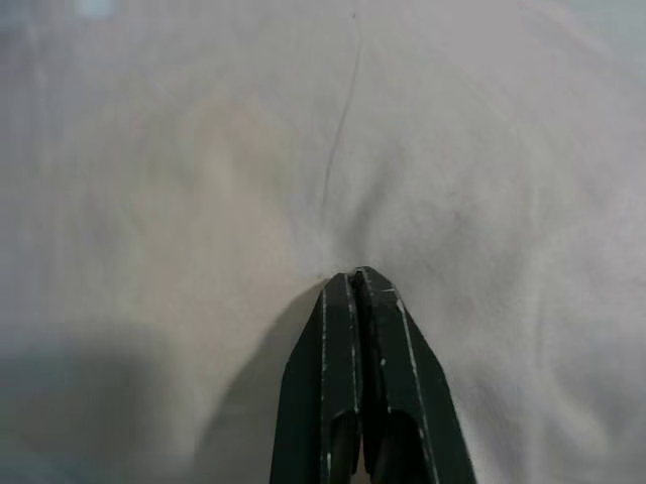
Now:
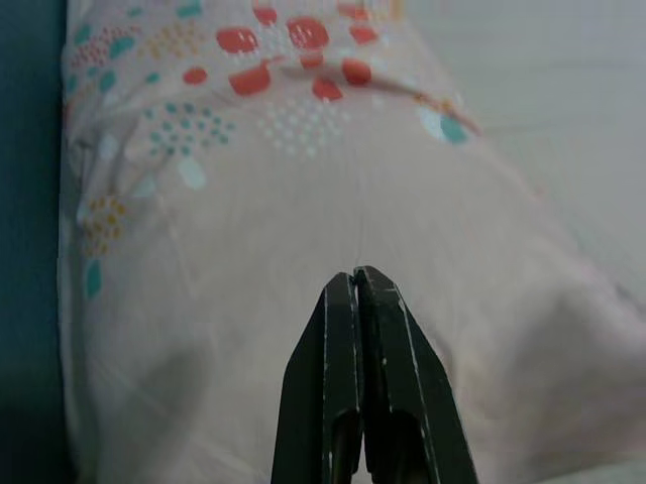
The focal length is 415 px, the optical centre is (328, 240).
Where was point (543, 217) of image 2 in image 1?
out of view
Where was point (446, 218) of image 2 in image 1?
[525, 65]
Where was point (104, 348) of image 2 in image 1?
out of view
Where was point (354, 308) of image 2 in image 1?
on the gripper
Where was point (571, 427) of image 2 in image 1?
out of view
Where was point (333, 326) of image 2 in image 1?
on the gripper
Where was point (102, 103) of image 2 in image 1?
out of view
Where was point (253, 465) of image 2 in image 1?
out of view
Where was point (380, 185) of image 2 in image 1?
[403, 22]
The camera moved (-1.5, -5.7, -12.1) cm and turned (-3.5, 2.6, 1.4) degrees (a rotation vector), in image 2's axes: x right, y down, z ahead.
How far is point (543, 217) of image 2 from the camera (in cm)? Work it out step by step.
Same point in image 1: out of view, so can't triangulate
Depth: about 28.7 cm
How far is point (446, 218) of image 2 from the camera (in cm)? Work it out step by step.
Same point in image 1: (525, 65)
Lens distortion: small
With the camera's turn undone = (525, 65) rotated by (3.5, -2.6, -1.4) degrees = (503, 34)
Disparity in y = 34 - 218 = -184 px
Pixels from centre = 34 - 240 = -206 px
Depth = (focal length * move down - pixels from centre * move ahead) / disparity = (415 * (-5.7) - (-206) * (-12.1)) / (-184) = (-2365.5 - 2492.6) / (-184) = -4858.1 / (-184) = 26.4 cm
